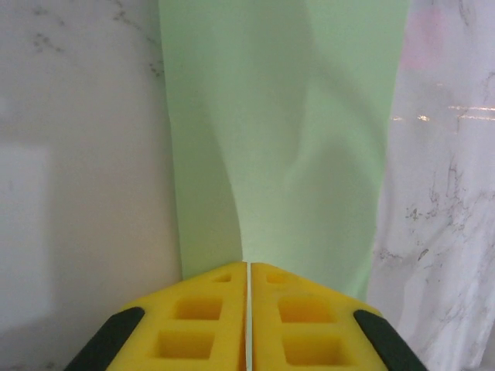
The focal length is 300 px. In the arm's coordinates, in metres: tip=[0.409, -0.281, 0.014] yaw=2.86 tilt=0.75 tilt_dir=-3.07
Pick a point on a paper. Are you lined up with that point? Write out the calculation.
Paper: pixel (286, 139)
Going straight down, the gripper lands at: (247, 276)
Error right in the picture ≈ 0.016 m
Error up in the picture ≈ 0.042 m
Picture right, in the arm's axes = (cos(yaw), sin(yaw)) = (cos(2.86), sin(2.86)) = (-0.961, 0.278)
Picture up, in the arm's axes = (-sin(yaw), cos(yaw)) = (-0.278, -0.961)
Move = error right * picture right + error up * picture up = 0.016 * (-0.961, 0.278) + 0.042 * (-0.278, -0.961) = (-0.027, -0.036) m
Goal = tip + move = (0.409, -0.281) + (-0.027, -0.036) = (0.382, -0.317) m
Length of the move = sqrt((-0.027)^2 + (-0.036)^2) = 0.045 m
Lined up (within 0.02 m)? 0.045 >= 0.02, so no
